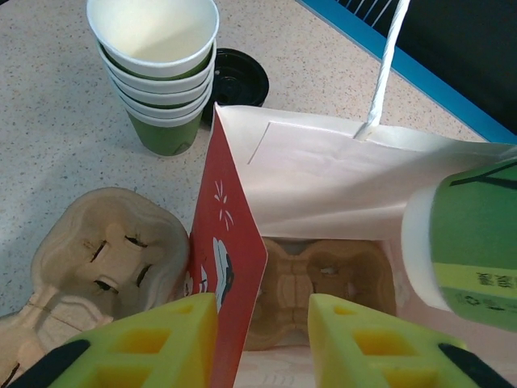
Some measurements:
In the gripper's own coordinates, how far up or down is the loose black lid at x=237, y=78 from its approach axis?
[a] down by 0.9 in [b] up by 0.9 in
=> b
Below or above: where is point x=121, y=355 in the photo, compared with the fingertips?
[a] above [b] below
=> b
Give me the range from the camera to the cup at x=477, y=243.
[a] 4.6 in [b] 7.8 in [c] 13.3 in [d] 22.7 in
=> a
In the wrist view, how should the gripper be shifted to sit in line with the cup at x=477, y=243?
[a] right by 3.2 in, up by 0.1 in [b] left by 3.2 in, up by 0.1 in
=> a
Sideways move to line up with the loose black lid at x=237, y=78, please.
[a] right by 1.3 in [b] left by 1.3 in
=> b
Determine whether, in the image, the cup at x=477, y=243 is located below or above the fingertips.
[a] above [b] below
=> a
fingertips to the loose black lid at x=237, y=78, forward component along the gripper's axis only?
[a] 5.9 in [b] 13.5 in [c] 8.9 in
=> b
